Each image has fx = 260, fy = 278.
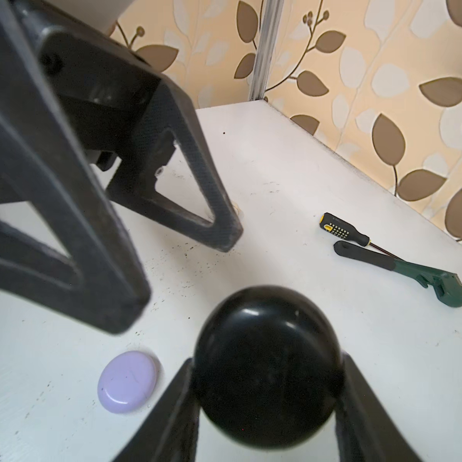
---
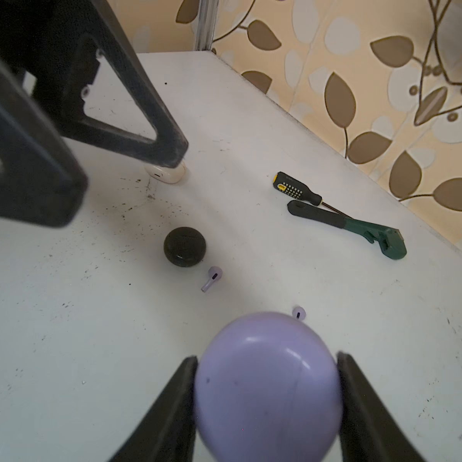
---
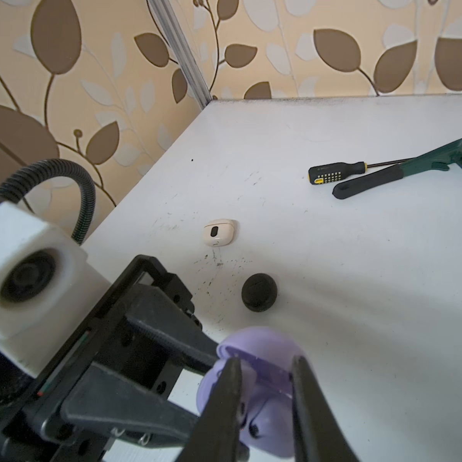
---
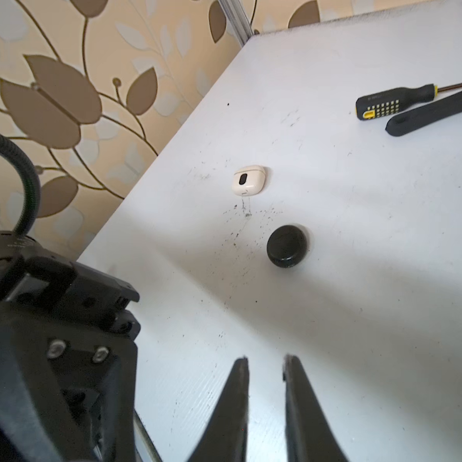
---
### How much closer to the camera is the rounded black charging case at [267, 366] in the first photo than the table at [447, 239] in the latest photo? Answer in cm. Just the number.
16.6

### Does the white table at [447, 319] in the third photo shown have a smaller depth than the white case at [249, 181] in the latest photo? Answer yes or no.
yes

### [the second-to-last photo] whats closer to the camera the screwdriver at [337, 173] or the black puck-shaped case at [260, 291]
black puck-shaped case

